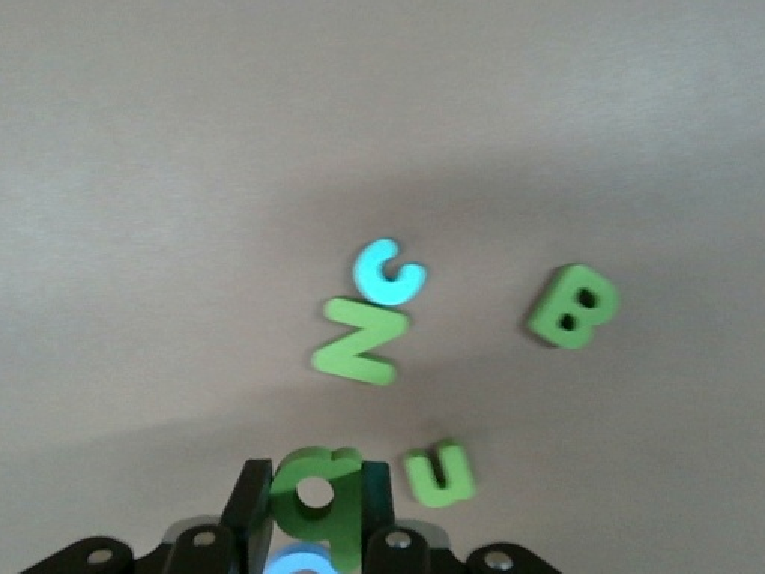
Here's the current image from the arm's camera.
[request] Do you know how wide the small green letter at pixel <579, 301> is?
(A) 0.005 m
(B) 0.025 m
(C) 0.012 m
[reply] B
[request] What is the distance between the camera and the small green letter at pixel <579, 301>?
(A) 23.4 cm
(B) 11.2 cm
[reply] A
